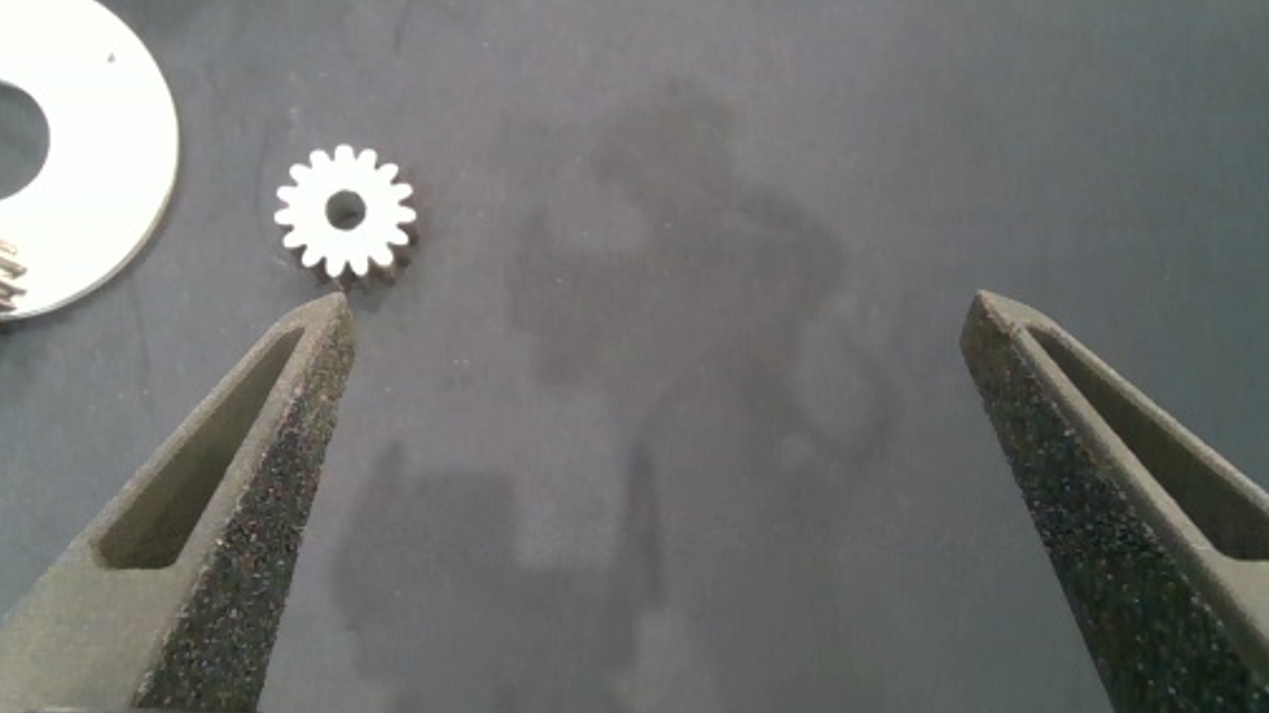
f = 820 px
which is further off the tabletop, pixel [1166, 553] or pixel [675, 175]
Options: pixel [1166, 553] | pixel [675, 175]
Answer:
pixel [1166, 553]
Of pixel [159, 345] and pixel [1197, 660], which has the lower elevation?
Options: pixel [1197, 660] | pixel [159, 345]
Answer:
pixel [159, 345]
